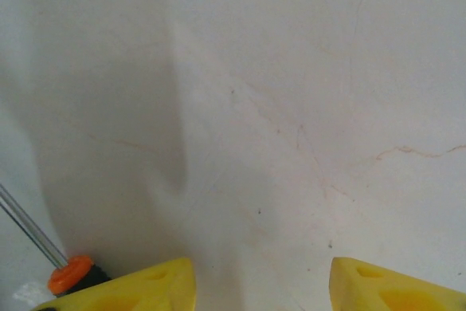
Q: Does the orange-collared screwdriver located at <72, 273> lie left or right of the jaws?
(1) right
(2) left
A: (2) left
